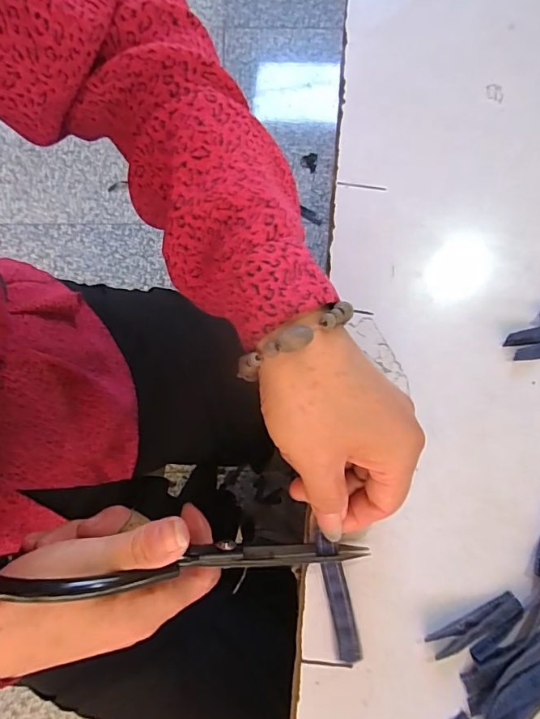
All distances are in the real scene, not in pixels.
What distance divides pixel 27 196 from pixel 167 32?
45.74 inches

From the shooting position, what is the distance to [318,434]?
0.678 ft

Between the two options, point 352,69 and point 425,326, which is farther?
point 352,69

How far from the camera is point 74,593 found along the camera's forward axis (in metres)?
0.207

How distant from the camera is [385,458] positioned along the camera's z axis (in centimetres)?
21.3

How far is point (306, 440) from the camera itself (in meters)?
0.208

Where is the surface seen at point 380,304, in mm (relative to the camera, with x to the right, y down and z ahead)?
(72, -36, 300)

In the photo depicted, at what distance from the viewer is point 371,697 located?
0.246 metres

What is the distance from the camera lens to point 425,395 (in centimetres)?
28.5

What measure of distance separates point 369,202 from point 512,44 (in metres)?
0.175

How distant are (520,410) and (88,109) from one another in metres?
0.293

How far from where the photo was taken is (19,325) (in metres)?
0.386

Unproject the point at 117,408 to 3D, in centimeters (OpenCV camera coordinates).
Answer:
(-14.2, 4.6, 44.4)

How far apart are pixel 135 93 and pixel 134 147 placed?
2.4 centimetres

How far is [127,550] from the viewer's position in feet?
0.720

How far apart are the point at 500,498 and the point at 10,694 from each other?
1083mm

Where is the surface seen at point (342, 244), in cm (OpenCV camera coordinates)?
(4.8, -7.6, 30.9)

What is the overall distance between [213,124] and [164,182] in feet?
0.121

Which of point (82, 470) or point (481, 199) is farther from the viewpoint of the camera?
point (82, 470)

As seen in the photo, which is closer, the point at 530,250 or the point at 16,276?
the point at 530,250

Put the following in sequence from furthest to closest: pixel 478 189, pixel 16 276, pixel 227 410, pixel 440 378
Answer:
pixel 227 410, pixel 16 276, pixel 478 189, pixel 440 378

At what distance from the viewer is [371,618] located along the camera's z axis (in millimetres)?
255

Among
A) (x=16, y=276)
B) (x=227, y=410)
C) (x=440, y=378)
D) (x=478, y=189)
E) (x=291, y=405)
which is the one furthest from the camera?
(x=227, y=410)
